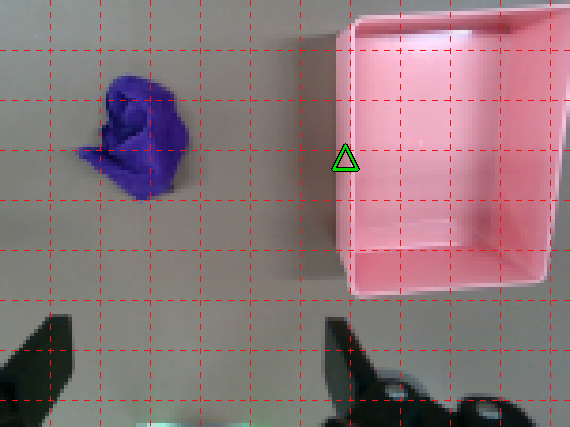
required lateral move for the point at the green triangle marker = right
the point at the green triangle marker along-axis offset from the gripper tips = 36 centimeters
